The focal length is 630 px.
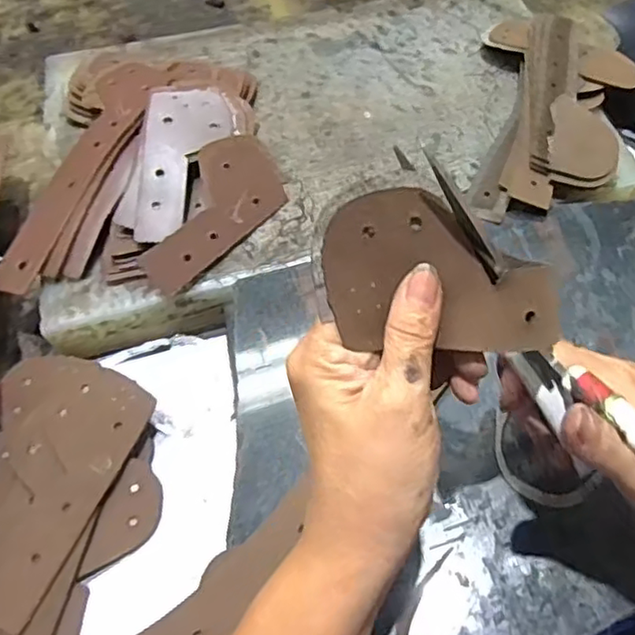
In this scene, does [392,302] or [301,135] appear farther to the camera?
[301,135]

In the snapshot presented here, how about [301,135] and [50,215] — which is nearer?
[50,215]

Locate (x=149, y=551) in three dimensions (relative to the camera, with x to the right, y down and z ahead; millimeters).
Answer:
(-93, 134, 401)

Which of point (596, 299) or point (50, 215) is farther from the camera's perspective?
point (50, 215)

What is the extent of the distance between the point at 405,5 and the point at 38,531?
52.8cm

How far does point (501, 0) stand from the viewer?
589mm

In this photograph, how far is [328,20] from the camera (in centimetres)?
59.5

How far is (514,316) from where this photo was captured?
23.6 cm

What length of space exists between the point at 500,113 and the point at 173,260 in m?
0.287

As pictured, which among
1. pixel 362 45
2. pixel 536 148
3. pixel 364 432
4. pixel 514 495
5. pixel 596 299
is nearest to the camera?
pixel 364 432

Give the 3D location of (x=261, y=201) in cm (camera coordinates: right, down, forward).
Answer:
(-3.9, -8.6, 47.0)

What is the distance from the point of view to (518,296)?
234mm

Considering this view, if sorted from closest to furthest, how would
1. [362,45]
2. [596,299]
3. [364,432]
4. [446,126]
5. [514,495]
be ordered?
[364,432] < [514,495] < [596,299] < [446,126] < [362,45]

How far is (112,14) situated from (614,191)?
576mm

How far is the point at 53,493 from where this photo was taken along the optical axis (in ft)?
1.335

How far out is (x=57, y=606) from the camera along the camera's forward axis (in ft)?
1.270

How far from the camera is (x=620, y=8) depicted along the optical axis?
642 mm

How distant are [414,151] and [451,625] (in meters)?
0.339

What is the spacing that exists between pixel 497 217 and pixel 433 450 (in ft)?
0.844

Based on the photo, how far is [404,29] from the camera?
0.578 meters

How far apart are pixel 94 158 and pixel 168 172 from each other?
0.066 metres

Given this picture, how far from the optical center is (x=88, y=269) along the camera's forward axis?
0.469 m

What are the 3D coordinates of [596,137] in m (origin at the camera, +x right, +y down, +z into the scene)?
(0.213, -0.138, 0.446)
